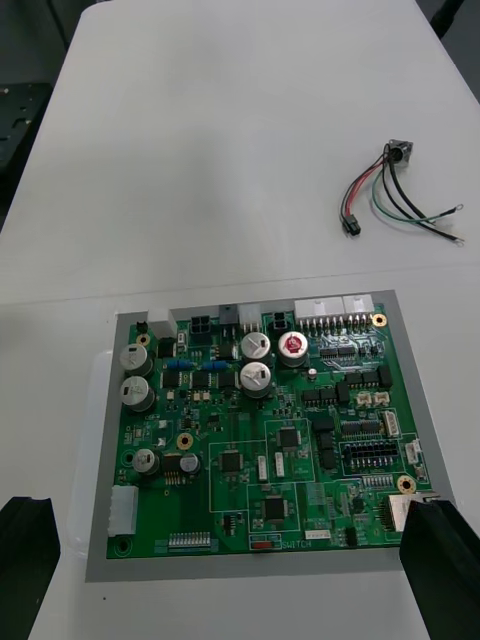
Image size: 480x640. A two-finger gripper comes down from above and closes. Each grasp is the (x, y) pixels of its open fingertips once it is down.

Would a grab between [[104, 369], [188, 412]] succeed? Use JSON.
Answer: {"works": false, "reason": "blocked"}

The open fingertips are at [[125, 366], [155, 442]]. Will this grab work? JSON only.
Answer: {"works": false, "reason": "blocked"}

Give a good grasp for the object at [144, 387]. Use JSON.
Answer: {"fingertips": [[92, 401], [190, 388]]}

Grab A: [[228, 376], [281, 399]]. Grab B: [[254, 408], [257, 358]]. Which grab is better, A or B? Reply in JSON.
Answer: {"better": "A", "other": "finger_hits_object"}

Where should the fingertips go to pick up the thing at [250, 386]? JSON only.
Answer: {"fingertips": [[254, 413], [258, 328]]}

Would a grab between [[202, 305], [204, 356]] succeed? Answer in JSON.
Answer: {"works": true}

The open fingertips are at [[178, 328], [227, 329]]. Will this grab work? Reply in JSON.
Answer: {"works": false, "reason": "blocked"}

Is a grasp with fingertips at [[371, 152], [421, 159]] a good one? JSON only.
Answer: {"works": true}

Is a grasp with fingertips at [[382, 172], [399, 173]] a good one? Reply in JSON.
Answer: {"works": true}

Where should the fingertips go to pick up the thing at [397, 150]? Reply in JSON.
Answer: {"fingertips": [[371, 168], [402, 172]]}

